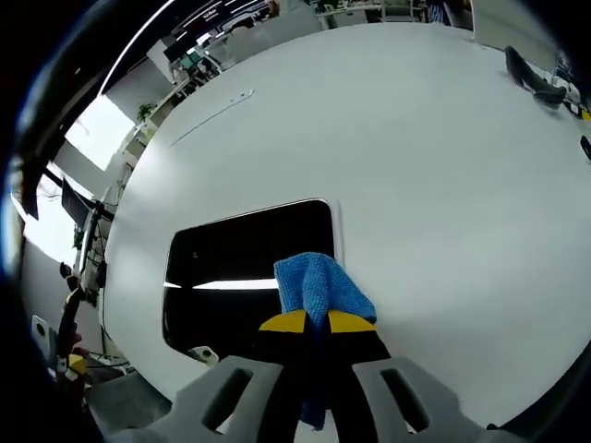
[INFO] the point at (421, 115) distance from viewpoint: 16.9 cm
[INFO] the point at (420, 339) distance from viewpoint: 9.9 cm
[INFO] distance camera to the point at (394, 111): 18.3 cm
